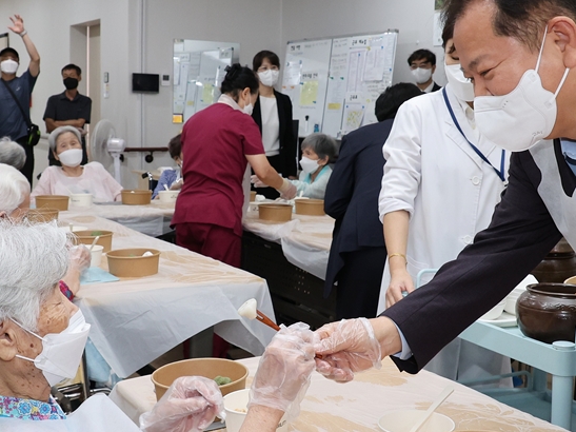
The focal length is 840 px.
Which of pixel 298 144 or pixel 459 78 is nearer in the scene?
pixel 459 78

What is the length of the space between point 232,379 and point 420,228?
3.75ft

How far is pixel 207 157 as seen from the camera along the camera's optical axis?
14.2 ft

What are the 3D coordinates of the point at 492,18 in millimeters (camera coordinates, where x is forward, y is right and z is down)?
(1280, 314, -304)

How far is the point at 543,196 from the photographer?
1.45 m

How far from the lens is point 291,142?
7833 millimetres

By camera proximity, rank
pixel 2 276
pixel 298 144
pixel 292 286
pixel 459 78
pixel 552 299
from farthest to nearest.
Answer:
pixel 298 144 → pixel 292 286 → pixel 459 78 → pixel 552 299 → pixel 2 276

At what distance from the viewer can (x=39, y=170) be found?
13.6m

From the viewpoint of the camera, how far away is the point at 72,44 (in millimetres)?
10874

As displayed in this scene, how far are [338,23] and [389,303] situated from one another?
647 cm

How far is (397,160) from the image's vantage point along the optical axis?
2674mm

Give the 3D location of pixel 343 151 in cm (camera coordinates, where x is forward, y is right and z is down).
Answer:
(349, 23, -27)

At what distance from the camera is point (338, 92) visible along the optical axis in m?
8.31

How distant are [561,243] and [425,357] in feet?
2.96

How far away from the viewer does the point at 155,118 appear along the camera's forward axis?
9.29m

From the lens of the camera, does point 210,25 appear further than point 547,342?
Yes

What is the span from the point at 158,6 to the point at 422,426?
27.0 feet

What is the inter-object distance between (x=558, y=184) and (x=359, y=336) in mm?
433

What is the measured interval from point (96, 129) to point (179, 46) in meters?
1.31

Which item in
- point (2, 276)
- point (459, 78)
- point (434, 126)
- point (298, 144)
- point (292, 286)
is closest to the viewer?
point (2, 276)

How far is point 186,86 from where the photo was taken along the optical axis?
30.6ft

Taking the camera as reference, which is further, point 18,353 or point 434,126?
point 434,126

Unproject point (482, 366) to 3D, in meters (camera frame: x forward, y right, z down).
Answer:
(2.71, 0.64, 0.50)
